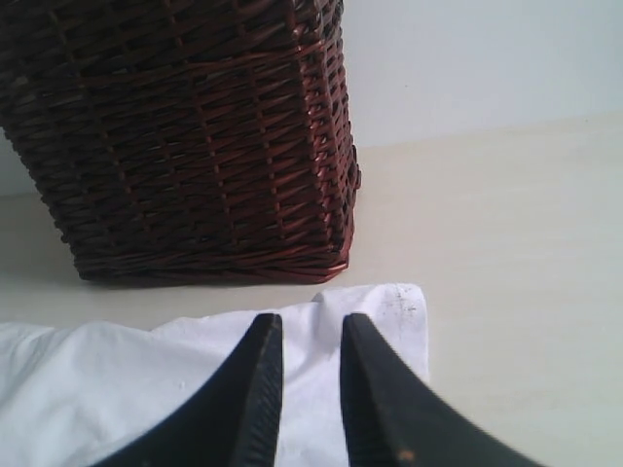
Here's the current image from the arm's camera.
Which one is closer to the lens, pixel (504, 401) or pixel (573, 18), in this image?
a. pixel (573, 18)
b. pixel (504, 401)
b. pixel (504, 401)
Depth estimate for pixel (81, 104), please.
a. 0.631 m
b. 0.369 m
b. 0.369 m
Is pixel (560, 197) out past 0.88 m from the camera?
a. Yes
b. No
b. No
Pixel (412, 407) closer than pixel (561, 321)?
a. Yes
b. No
a. Yes
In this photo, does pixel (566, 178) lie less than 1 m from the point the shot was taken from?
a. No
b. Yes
b. Yes
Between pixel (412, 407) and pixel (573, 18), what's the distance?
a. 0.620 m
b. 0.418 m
a. 0.620 m
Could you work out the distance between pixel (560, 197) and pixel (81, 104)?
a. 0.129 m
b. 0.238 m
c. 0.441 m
c. 0.441 m
